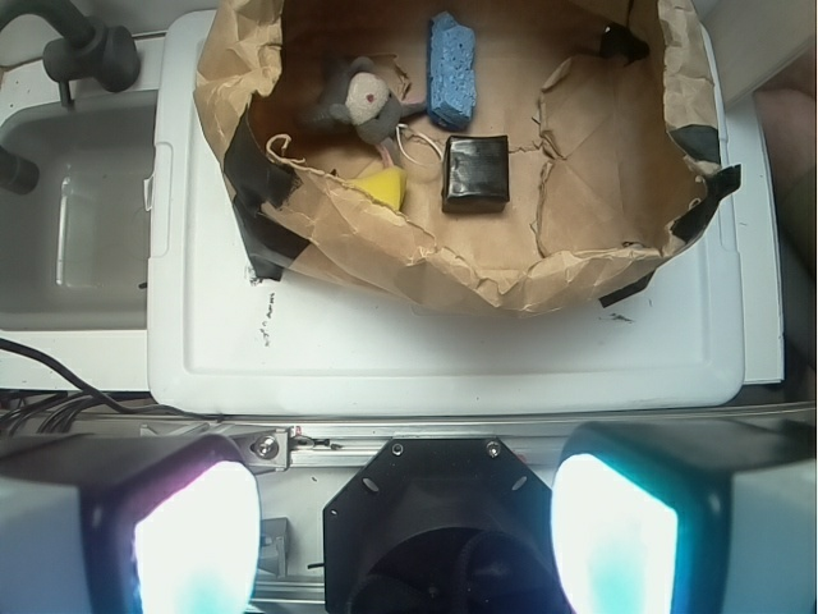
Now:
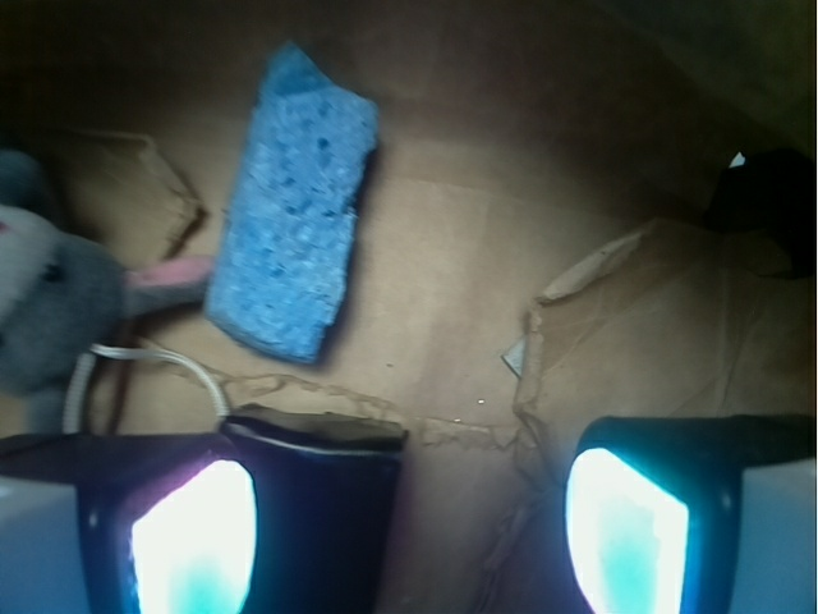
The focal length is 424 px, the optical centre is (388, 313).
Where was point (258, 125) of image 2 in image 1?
[439, 42]
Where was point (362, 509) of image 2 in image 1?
[499, 155]
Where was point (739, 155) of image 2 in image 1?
[607, 27]
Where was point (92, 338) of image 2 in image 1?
[398, 120]
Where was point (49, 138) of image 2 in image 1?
[336, 62]
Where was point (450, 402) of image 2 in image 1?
[516, 134]
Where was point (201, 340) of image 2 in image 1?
[423, 126]
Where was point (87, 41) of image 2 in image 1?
[348, 18]
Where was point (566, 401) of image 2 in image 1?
[558, 127]
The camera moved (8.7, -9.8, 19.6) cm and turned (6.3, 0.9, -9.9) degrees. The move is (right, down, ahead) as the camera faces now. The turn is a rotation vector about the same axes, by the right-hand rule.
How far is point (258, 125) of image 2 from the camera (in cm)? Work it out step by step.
Match in image 1: (439, 42)
Lens distortion: too large to triangulate
Depth ~ 9.5 cm
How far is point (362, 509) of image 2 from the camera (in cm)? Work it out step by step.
Match in image 1: (499, 155)
Lens distortion: small
With the camera's turn undone = (499, 155) rotated by (-6.3, -0.9, 9.9) degrees = (509, 226)
Disparity in y = 226 - 509 = -283 px
Pixels from centre = 226 - 313 = -87 px
Depth = (focal length * move down - pixels from centre * move ahead) / disparity = (424 * (-9.8) - (-87) * 19.6) / (-283) = (-4155.2 - (-1705.2)) / (-283) = -2450 / (-283) = 8.7 cm
